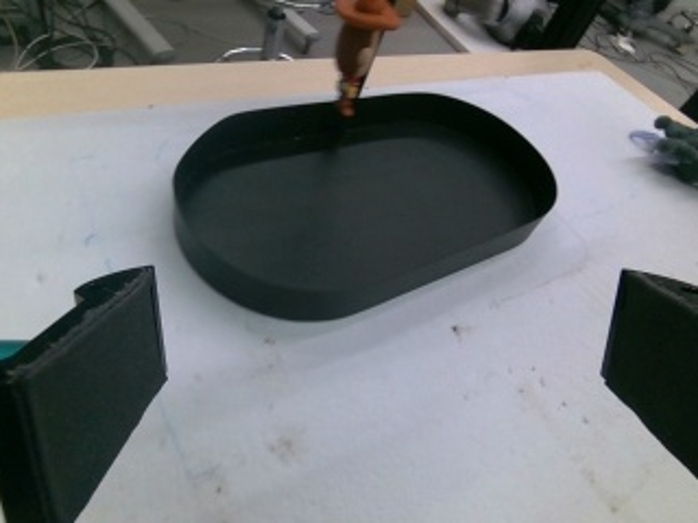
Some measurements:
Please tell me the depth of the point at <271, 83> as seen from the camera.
about 43.5 centimetres
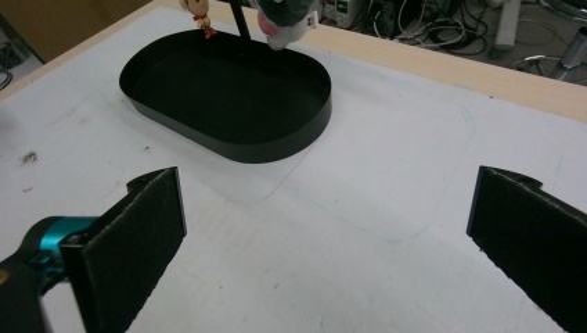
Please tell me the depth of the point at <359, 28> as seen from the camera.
about 156.6 centimetres
